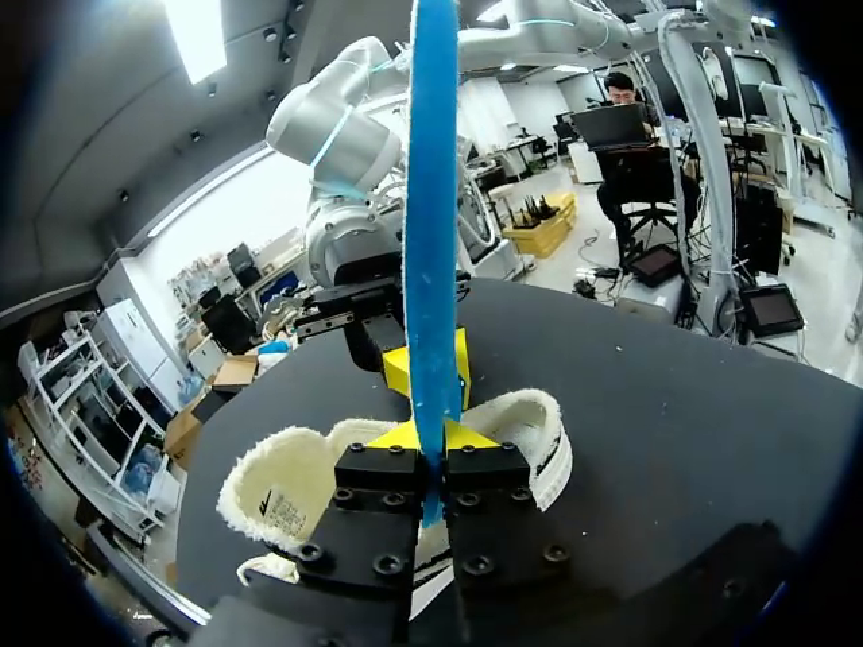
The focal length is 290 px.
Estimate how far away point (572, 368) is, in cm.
23.1
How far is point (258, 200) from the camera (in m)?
3.604
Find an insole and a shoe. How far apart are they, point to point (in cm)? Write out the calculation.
Insole: at (434, 204), depth ≈ 6.0 cm
Shoe: at (282, 479), depth ≈ 10.9 cm
Difference across the image ≈ 13.0 cm
Depth difference = 10.9 − 6.0 = 4.9 cm
Total distance = √(difference across the image² + depth difference²) = √(13.0² + 4.9²) = 13.9 cm
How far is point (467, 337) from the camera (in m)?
0.342
